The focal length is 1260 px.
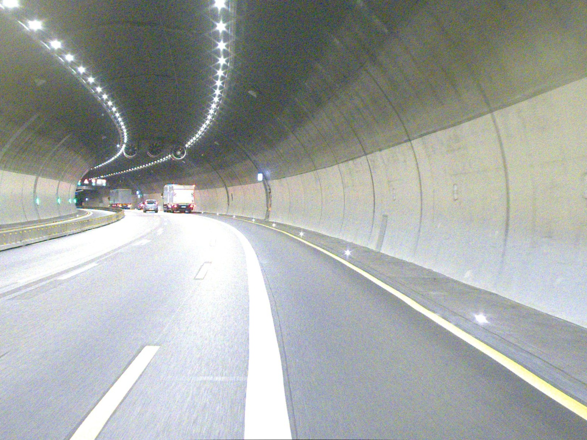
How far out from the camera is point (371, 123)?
37889 millimetres

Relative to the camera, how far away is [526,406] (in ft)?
31.8

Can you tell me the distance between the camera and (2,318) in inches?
641

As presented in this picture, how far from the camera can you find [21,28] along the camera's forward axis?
42.9 m

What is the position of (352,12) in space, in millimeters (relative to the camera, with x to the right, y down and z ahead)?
(1278, -4461, 27207)

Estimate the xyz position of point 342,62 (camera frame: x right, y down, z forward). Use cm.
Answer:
(134, -429, 3442)

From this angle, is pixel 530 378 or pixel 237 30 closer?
pixel 530 378

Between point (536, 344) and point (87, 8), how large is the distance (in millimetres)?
31693

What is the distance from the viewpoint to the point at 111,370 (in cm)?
1130

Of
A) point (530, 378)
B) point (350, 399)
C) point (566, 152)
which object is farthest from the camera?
point (566, 152)

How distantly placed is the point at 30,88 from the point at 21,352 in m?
44.8

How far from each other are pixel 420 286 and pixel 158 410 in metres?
14.2

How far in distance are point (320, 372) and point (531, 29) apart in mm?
6931

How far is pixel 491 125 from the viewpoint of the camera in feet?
72.1

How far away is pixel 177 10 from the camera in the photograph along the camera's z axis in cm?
4254

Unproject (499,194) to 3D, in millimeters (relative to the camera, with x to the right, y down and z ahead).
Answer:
(3662, -450, 22418)

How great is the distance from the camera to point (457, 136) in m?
25.4

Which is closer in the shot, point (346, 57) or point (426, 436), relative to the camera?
point (426, 436)

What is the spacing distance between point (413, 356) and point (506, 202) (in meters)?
9.44

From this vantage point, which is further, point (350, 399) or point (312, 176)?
point (312, 176)

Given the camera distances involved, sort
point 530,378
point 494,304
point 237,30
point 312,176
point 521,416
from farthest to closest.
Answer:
point 312,176
point 237,30
point 494,304
point 530,378
point 521,416

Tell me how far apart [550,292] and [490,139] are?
5.20 metres

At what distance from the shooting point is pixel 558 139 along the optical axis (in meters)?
17.5
